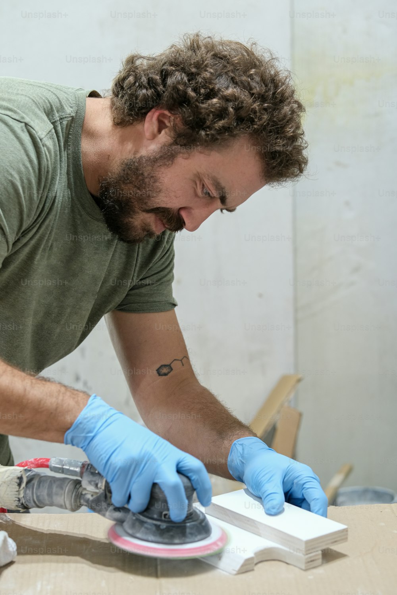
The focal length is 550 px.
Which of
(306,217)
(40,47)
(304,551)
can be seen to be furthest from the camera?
(306,217)

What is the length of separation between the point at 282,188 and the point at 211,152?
1.38 meters

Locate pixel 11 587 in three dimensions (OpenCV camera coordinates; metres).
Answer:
(-0.31, 0.48, 0.91)

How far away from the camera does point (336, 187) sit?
2.67m

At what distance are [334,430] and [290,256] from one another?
0.91 meters

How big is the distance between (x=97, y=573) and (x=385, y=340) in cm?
208

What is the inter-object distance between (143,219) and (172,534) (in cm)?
74

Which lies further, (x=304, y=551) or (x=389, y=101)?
(x=389, y=101)

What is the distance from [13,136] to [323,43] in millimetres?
1953

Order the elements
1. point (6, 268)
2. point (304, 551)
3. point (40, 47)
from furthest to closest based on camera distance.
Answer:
point (40, 47), point (6, 268), point (304, 551)

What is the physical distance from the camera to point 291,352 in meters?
2.69

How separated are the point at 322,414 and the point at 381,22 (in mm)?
1889

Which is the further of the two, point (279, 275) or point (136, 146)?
point (279, 275)

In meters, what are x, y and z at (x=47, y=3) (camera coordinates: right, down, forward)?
(-0.61, -1.19, 2.24)

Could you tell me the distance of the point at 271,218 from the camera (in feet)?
8.48

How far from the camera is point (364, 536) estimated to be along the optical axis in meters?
1.12

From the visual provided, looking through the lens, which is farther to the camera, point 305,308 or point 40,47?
point 305,308

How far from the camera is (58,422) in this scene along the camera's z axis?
3.35 feet

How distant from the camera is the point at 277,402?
251 centimetres

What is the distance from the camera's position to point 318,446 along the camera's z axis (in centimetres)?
280

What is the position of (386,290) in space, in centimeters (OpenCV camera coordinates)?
(92, -3, 269)

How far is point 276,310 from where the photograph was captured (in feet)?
8.64

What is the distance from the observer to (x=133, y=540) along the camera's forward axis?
973 mm
